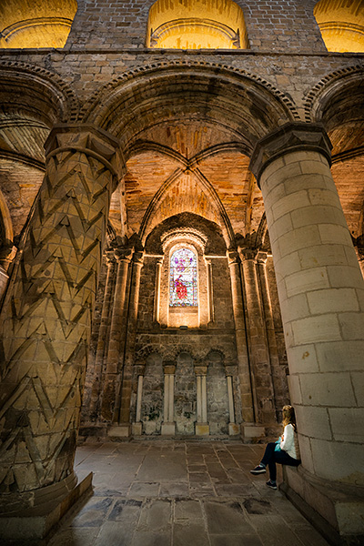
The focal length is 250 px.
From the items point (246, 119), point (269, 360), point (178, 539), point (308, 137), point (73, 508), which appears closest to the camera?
point (178, 539)

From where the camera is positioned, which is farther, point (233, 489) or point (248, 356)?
point (248, 356)

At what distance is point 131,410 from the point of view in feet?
23.0

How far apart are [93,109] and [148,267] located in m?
5.37

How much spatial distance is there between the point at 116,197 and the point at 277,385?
7.19 metres

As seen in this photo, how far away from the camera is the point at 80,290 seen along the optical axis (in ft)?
9.80

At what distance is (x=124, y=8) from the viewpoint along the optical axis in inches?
235

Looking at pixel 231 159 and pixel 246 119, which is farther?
pixel 231 159

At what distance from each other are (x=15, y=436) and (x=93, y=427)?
184 inches

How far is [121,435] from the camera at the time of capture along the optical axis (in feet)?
20.3

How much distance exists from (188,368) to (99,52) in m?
7.94

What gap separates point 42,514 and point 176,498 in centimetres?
147

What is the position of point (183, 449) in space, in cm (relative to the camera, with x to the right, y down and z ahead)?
(3, 378, 536)

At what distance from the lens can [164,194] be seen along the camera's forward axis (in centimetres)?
846

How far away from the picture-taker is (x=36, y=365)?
8.20 feet

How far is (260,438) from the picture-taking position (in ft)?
20.1

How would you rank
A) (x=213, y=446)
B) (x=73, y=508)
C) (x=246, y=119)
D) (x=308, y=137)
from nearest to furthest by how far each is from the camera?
(x=73, y=508) < (x=308, y=137) < (x=246, y=119) < (x=213, y=446)

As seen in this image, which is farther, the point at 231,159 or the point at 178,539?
the point at 231,159

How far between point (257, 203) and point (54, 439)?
7.79 metres

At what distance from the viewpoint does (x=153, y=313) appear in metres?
8.18

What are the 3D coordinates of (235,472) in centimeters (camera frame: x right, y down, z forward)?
(80, 298, 374)

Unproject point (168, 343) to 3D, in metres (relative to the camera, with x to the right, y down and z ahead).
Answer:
(-0.41, 2.18, 7.75)

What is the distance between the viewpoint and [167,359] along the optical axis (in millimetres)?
7500
